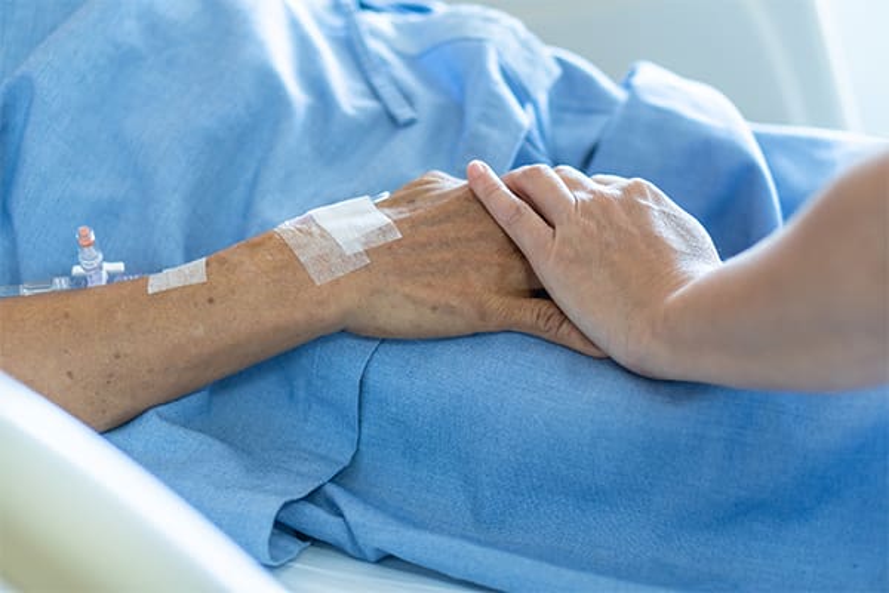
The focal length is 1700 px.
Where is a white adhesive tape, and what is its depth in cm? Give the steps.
Pixel: (338, 237)
Opposite edges: (291, 249), (393, 223)
Apparent span = sqrt((393 - 291)**2 + (249 - 223)**2) = 105 px
Real span ~ 5.7 cm
Distance from the camera = focal length * real span / apparent span = 1700 * 5.7 / 105 = 92.3 cm
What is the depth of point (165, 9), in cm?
102.2
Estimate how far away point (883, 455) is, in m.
0.806
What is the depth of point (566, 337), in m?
0.866
